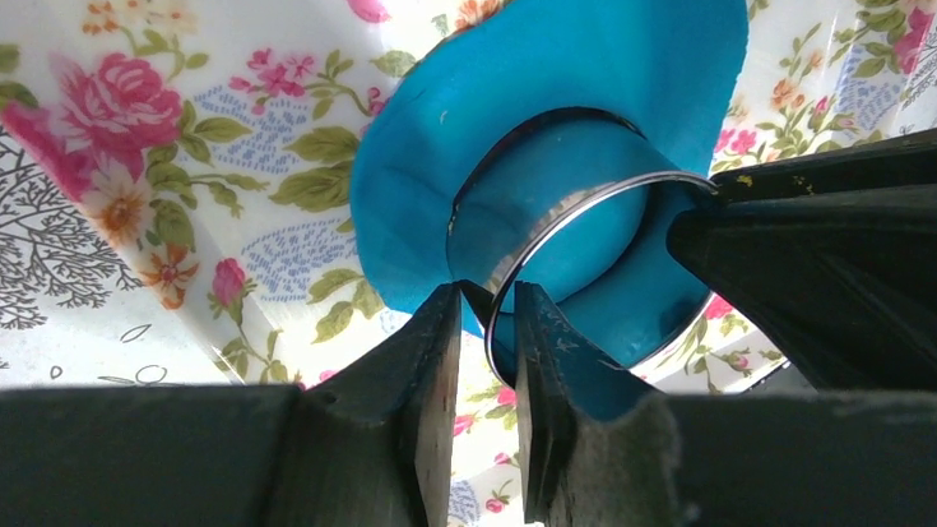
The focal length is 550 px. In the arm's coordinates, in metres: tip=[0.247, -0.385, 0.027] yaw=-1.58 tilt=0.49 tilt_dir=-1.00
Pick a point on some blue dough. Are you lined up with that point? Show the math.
Blue dough: at (618, 41)
Spot straight below the gripper: (491, 295)
Gap right in the picture ≈ 0.036 m
Gap up in the picture ≈ 0.062 m
Picture right, in the arm's axes = (cos(yaw), sin(yaw)) = (cos(-1.58), sin(-1.58)) = (-0.009, -1.000)
Picture up, in the arm's axes = (-sin(yaw), cos(yaw)) = (1.000, -0.009)
Move = gap right * picture right + gap up * picture up = 0.036 * (-0.009, -1.000) + 0.062 * (1.000, -0.009) = (0.062, -0.037) m
New position = tip + move = (0.247, -0.385) + (0.062, -0.037) = (0.309, -0.422) m
Distance to move = sqrt(0.062^2 + (-0.037)^2) = 0.072 m
Lined up (within 0.02 m)? 0.072 >= 0.02, so no
